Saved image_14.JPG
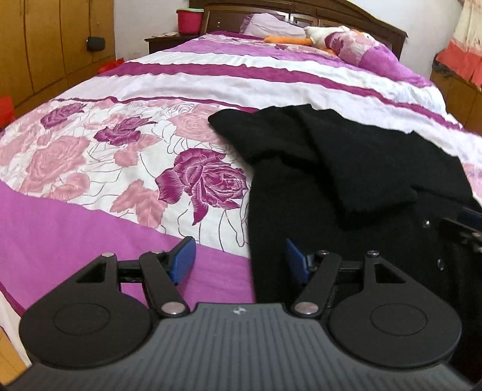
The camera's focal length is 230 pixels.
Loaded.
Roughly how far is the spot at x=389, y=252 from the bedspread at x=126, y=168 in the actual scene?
28.4 cm

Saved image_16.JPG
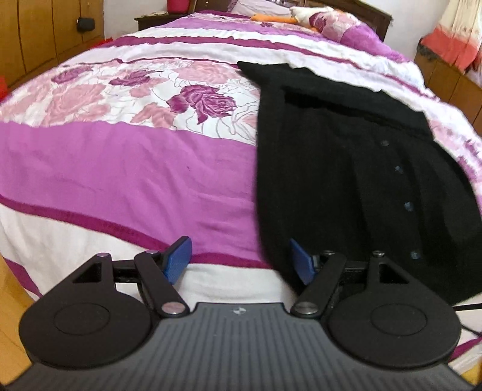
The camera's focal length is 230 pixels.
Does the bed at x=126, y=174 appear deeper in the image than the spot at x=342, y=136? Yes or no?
no

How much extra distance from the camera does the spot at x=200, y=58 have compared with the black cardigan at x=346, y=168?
21.2 cm

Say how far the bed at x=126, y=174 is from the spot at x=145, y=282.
15.0 cm

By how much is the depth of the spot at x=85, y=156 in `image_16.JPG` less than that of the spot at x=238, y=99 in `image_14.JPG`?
19.2 cm

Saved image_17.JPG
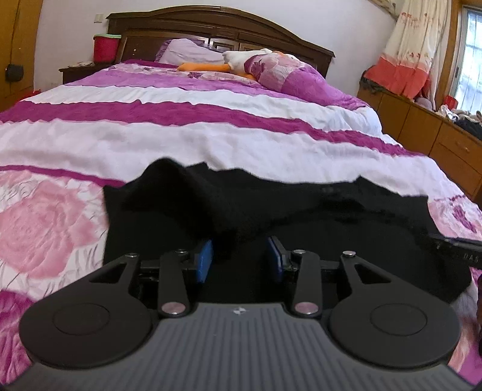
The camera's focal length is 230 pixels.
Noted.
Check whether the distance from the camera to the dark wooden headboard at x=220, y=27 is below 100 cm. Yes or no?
no

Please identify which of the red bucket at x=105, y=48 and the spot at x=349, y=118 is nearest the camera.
the spot at x=349, y=118

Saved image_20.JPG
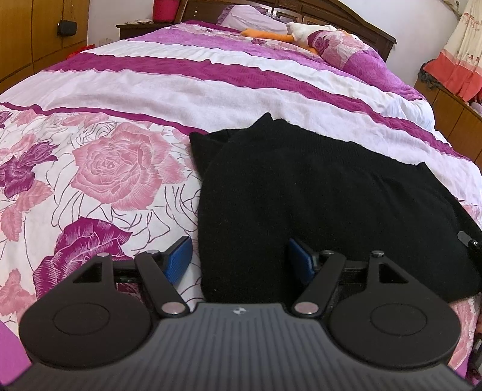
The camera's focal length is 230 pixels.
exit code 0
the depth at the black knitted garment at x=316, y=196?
19.8 cm

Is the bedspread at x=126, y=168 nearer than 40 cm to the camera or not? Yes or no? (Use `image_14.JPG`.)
yes

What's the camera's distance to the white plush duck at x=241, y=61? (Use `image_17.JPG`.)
125.9 cm

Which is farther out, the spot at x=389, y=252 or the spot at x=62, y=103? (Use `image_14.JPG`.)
the spot at x=62, y=103

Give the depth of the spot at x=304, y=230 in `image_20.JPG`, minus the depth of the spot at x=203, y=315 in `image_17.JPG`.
10.8 cm

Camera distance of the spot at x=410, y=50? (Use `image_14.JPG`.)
150.8 cm

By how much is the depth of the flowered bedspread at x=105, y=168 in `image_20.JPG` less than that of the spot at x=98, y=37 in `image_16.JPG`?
153.0 cm

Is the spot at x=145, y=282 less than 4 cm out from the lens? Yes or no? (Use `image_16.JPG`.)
no

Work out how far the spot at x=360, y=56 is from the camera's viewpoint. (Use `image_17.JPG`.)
191.0 cm

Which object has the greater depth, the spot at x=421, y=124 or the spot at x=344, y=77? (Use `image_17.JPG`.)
the spot at x=344, y=77

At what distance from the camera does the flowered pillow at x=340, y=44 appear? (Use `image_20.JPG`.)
85.4 cm

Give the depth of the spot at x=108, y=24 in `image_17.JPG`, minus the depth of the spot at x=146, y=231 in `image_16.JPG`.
119.7 cm

